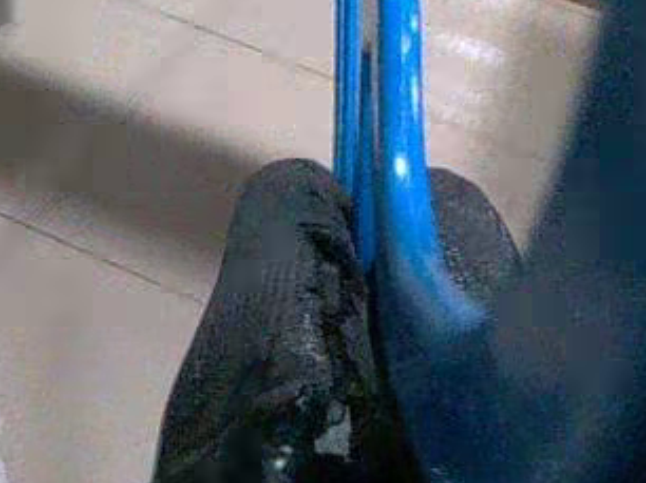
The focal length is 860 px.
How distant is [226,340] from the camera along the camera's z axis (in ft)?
0.214

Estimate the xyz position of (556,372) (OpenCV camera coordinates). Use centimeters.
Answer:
(1.5, 0.8, 5.8)

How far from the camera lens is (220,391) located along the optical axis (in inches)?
2.43

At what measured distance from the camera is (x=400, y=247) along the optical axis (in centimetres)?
6.9

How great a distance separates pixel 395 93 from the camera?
7.6cm

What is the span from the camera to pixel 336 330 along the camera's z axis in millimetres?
64

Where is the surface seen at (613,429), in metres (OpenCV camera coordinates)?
(0.018, 0.011, 0.055)

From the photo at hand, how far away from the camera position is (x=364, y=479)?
62 mm

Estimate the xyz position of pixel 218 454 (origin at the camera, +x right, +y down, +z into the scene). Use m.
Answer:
(-0.007, 0.014, 0.058)

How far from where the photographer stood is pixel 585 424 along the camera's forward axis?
2.20 inches

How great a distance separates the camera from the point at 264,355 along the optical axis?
0.062m

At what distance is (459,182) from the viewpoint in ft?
0.255
